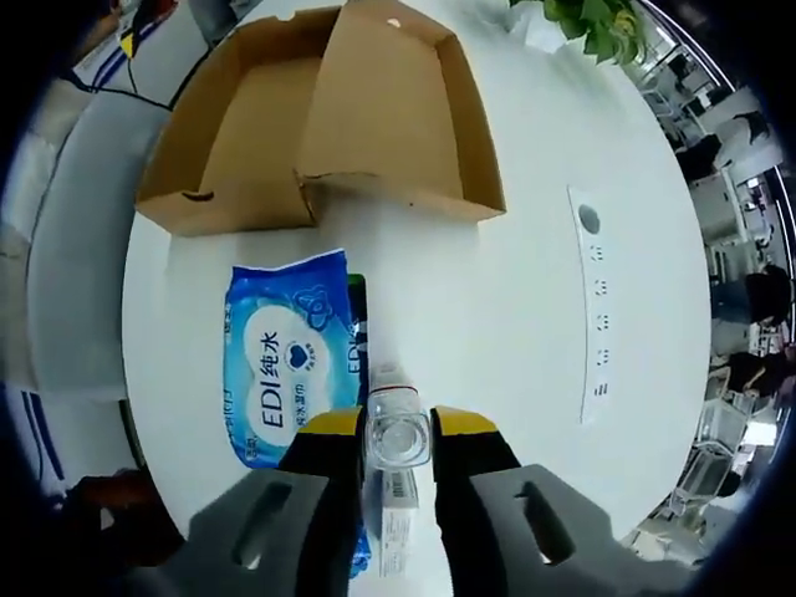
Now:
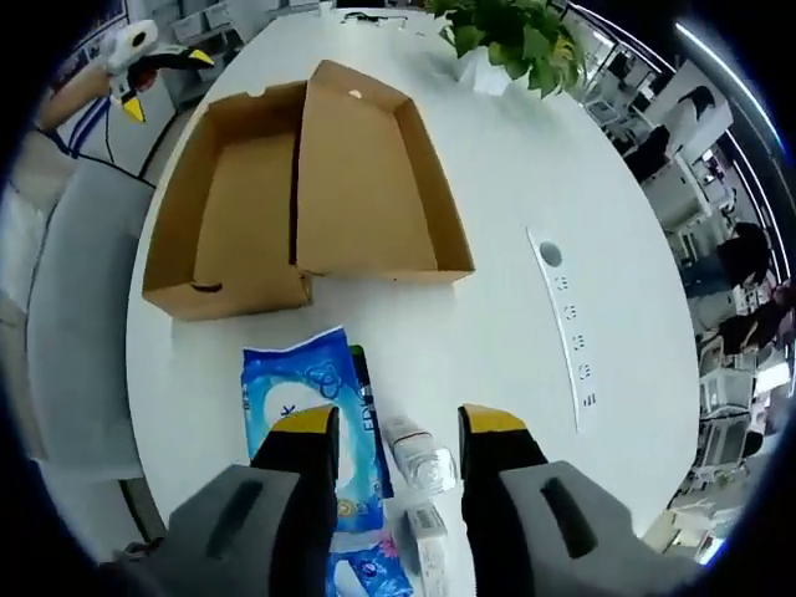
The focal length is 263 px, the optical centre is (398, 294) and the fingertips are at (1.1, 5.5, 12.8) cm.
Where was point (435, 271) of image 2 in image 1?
[459, 201]
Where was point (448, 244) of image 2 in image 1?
[478, 175]
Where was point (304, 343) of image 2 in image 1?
[297, 264]
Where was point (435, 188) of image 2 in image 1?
[472, 120]
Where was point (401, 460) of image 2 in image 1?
[371, 415]
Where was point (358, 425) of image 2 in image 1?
[342, 365]
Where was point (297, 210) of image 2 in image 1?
[309, 117]
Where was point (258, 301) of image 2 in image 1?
[254, 215]
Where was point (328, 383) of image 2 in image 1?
[318, 312]
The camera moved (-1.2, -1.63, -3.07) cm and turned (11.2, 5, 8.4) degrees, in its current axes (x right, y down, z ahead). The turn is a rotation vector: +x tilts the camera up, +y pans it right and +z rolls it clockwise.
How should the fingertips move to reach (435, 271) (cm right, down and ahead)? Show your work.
Match in image 1: (459, 201)
Lens distortion: too large to triangulate
Depth by eye ≈ 21.6 cm
Right of the camera = (x - centre x) · depth / focal length = (435 - 398) · 21.6 / 263 = 3.0 cm
Down from the camera = (y - centre y) · depth / focal length = (271 - 294) · 21.6 / 263 = -1.9 cm
From the fingertips = (right, down, depth) - fingertips = (3.0, -1.9, 21.6) - (1.1, 5.5, 12.8) = (1.9, -7.4, 8.8) cm
Between the fingers? no
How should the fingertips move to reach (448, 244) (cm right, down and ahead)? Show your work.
Match in image 1: (478, 175)
Lens distortion: too large to triangulate
Depth by eye ≈ 26.7 cm
Right of the camera ≈ 5.2 cm
Down from the camera ≈ -5.2 cm
From the fingertips = (right, down, depth) - fingertips = (5.2, -5.2, 26.7) - (1.1, 5.5, 12.8) = (4.1, -10.7, 13.9) cm
Between the fingers? no
